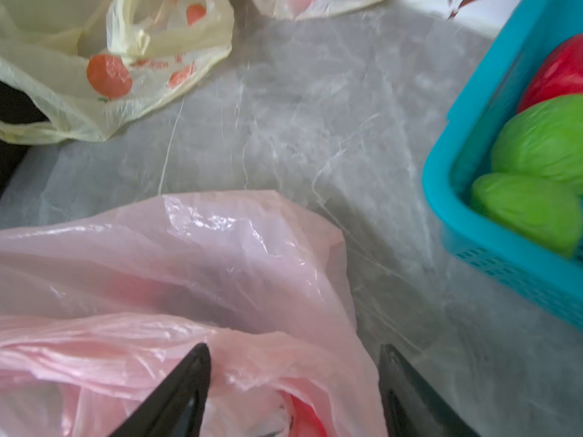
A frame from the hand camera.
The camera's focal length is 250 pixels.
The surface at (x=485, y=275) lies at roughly 206 millimetres from the camera.
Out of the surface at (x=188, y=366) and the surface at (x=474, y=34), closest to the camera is the surface at (x=188, y=366).
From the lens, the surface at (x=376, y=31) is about 348 millimetres away.
